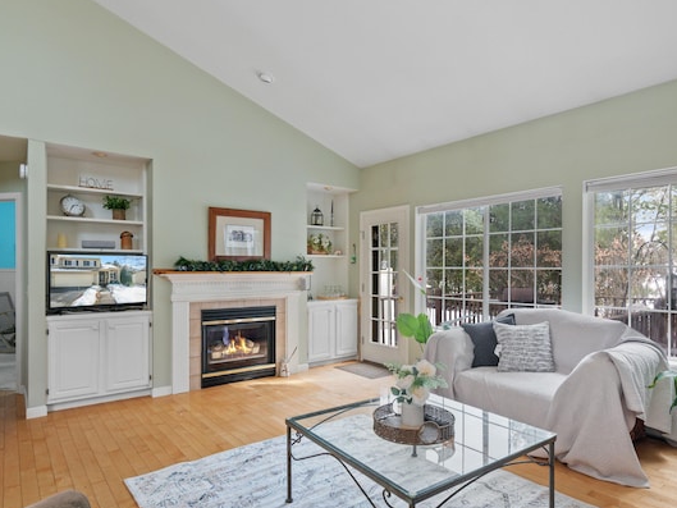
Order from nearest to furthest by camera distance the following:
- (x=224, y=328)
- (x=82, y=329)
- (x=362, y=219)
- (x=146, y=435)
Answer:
(x=146, y=435)
(x=82, y=329)
(x=224, y=328)
(x=362, y=219)

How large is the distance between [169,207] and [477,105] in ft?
10.4

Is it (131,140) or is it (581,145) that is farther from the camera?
(131,140)

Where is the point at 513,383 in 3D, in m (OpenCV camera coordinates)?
(1.23, 0.91, 3.01)

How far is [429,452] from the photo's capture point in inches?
78.8

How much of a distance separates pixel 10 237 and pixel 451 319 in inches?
257

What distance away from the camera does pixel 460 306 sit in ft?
15.4

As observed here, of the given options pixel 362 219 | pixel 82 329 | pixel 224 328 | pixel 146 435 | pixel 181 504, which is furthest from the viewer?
pixel 362 219

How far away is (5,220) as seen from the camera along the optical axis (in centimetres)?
679

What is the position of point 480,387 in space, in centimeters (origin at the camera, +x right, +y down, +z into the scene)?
(105, 98, 318)

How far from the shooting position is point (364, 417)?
241cm

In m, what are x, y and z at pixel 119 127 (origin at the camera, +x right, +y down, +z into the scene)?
(-2.07, -1.20, 4.23)

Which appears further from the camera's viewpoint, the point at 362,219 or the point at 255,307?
the point at 362,219

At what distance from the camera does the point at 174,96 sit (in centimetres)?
454

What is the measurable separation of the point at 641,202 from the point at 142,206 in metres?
4.60

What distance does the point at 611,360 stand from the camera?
253 centimetres

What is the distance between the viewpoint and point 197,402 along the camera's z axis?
13.7 feet

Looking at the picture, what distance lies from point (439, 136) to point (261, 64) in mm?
1957

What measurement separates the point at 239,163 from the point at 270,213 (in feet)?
2.16

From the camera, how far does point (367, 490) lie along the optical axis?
7.98 feet

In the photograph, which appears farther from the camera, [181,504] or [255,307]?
[255,307]

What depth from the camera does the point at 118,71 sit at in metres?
4.21

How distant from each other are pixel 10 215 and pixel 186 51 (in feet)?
14.5
